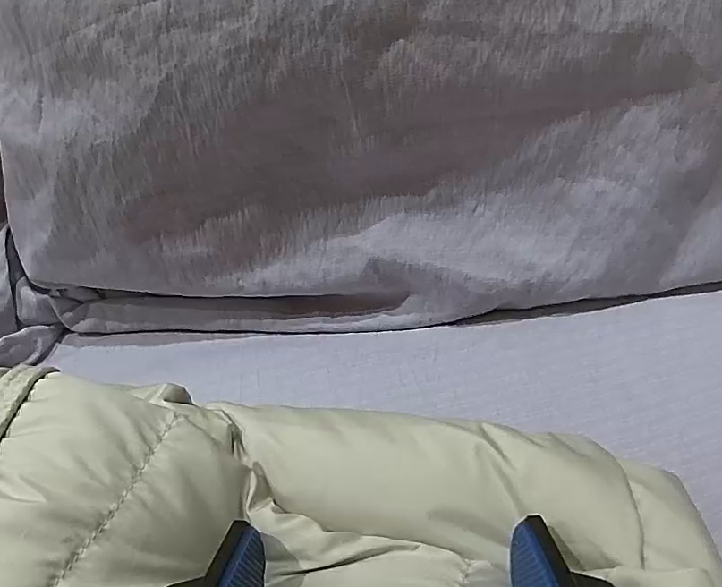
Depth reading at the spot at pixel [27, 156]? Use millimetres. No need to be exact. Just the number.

231

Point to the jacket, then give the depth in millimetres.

[103, 461], 111 millimeters

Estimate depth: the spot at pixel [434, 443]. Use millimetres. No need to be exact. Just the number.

130

